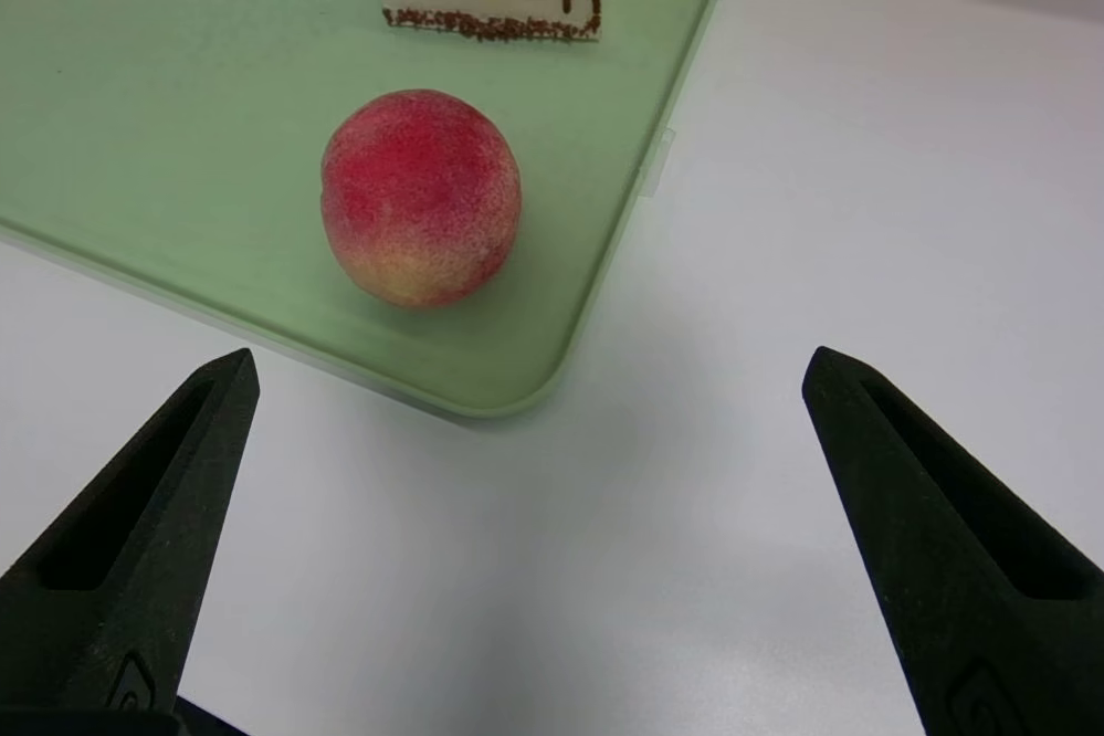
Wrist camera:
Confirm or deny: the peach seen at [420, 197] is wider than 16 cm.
No

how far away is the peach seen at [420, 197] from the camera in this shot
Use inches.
The estimated depth of the peach seen at [420, 197] from the camera is 9.0 in.

